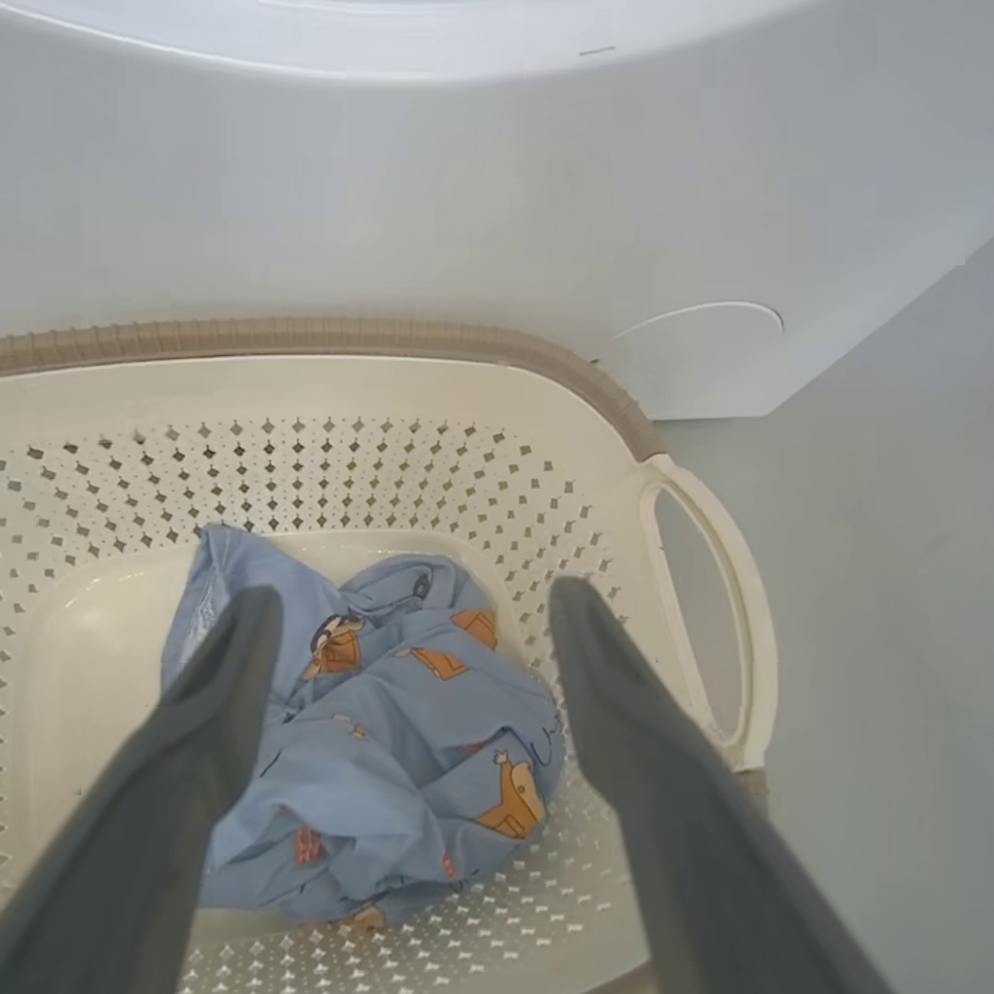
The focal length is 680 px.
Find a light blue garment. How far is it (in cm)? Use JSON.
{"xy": [388, 809], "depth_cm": 21.6}
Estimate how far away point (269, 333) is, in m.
0.24
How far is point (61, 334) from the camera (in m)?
0.22
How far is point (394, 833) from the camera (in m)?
0.22
